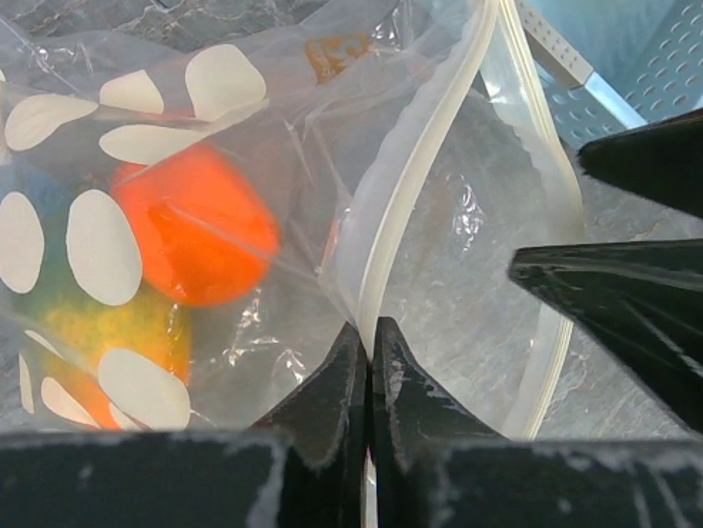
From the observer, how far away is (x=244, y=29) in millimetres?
309

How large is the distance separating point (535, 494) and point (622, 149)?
19.9cm

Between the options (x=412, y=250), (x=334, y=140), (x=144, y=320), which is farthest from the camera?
(x=412, y=250)

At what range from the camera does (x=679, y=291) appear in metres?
0.141

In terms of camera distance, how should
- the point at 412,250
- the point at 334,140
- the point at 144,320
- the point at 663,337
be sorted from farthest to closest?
the point at 412,250
the point at 334,140
the point at 144,320
the point at 663,337

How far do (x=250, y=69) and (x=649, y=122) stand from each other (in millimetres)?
231

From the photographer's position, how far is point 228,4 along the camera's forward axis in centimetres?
30.6

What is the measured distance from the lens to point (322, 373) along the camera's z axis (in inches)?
4.14

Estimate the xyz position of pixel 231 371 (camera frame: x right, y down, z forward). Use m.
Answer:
(-0.066, 0.059, 0.312)

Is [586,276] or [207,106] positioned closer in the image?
[586,276]

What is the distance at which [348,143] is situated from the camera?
0.288 m

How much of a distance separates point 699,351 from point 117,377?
0.715ft

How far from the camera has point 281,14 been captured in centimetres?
31.3

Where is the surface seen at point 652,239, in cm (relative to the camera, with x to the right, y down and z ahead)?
(21.3, -1.8, 38.2)

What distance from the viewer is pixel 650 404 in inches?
15.36

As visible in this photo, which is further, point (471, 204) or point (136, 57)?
point (471, 204)

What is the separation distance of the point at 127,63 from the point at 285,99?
0.275 ft

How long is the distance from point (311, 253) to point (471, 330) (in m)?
0.121

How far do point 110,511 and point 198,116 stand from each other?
0.952 ft

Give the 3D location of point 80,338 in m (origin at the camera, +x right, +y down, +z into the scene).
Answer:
(-0.116, 0.032, 0.245)

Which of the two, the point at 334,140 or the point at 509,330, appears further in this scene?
the point at 509,330

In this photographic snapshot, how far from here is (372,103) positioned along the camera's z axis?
28.2 cm

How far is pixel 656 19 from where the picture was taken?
14.55 inches
